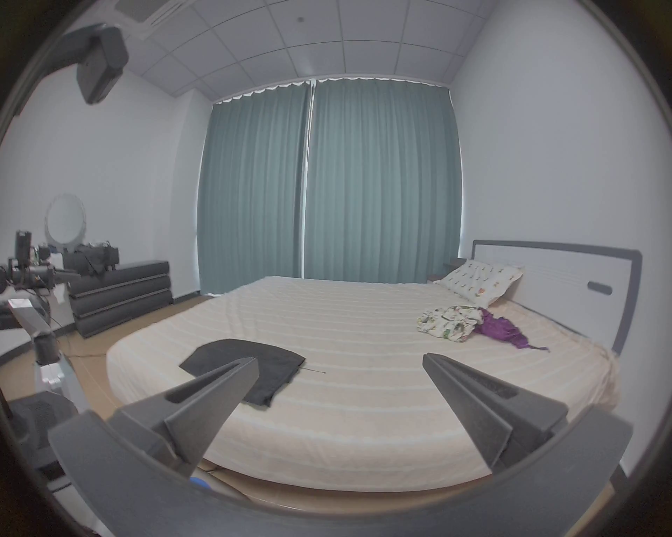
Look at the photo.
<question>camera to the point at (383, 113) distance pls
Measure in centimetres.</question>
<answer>166.2 centimetres or so.</answer>
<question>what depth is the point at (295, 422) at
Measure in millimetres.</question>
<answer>Somewhere near 303 millimetres.</answer>
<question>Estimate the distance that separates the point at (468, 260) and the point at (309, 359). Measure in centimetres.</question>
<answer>My estimate is 171.4 centimetres.</answer>
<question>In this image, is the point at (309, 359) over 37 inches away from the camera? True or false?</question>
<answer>false</answer>
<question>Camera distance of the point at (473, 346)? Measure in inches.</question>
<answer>Around 22.4 inches.</answer>
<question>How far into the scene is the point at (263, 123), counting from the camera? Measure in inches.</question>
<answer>Looks like 70.8 inches.</answer>
